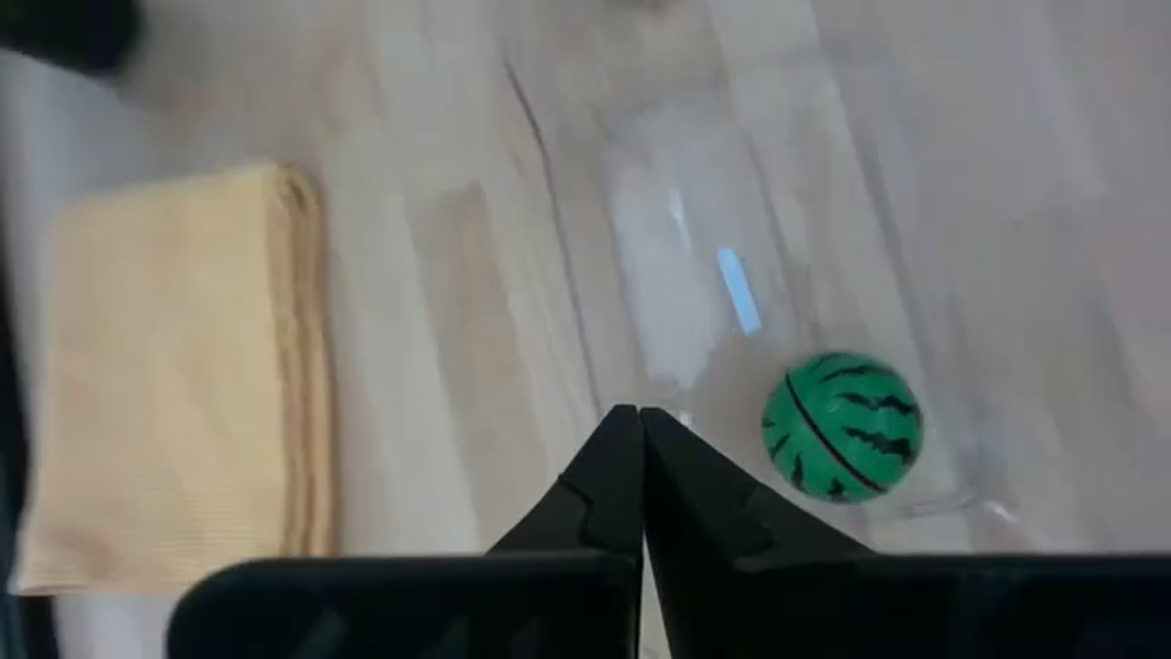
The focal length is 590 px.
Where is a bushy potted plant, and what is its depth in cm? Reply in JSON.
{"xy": [75, 33], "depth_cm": 33.0}
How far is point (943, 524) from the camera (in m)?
0.27
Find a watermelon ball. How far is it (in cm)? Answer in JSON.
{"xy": [844, 418], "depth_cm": 22.4}
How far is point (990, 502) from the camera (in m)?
0.26
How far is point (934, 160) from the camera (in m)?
0.27
